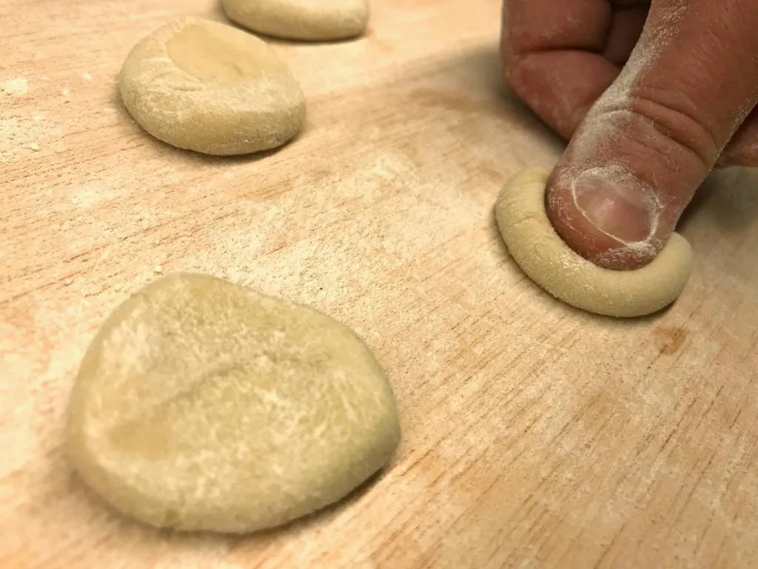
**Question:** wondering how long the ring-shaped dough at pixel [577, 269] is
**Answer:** 1.2 inches

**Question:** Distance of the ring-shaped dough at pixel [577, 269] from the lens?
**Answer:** 5.9 inches

